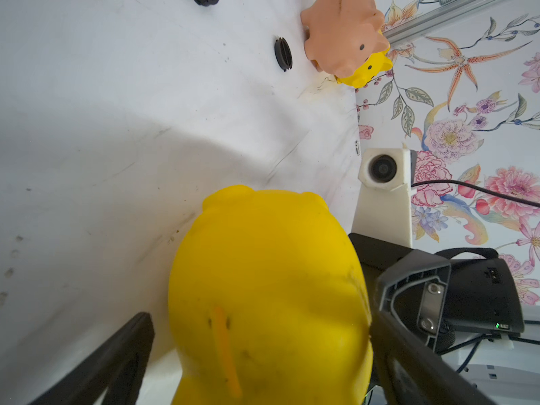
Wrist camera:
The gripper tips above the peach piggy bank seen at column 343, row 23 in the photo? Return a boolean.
false

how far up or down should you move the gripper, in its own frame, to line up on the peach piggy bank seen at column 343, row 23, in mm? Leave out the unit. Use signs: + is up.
147

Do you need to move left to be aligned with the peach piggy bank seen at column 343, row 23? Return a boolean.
false

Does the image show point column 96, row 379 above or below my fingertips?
below

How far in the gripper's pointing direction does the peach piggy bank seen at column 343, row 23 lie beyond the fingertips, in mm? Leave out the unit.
313

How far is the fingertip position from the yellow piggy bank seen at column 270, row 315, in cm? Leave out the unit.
1.7

